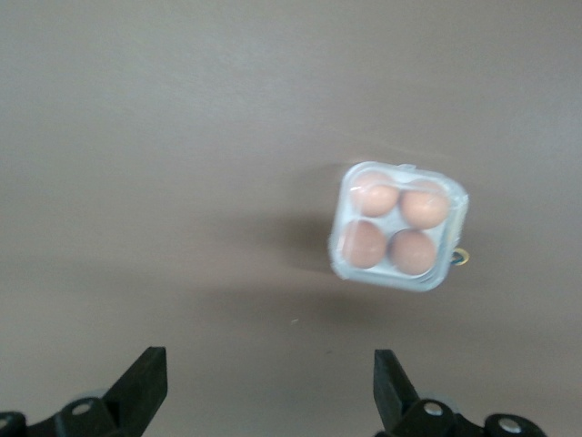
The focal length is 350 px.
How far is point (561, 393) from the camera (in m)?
0.390
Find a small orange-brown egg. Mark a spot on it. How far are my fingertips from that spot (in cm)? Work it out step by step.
Where the fingertips would meet: pixel (271, 355), depth ~ 16.4 cm
Small orange-brown egg: pixel (414, 252), depth ~ 30.3 cm
Ahead = object depth - fingertip depth = 30.3 - 16.4 = 13.9 cm
Right of the fingertips ~ 11.4 cm
Down from the fingertips ~ -3.6 cm
Straight-line distance = sqrt(ahead**2 + right**2 + down**2) = sqrt(13.9**2 + 11.4**2 + (-3.6)**2) = 18.3 cm
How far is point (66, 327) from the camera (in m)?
0.372
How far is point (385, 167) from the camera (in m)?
0.302
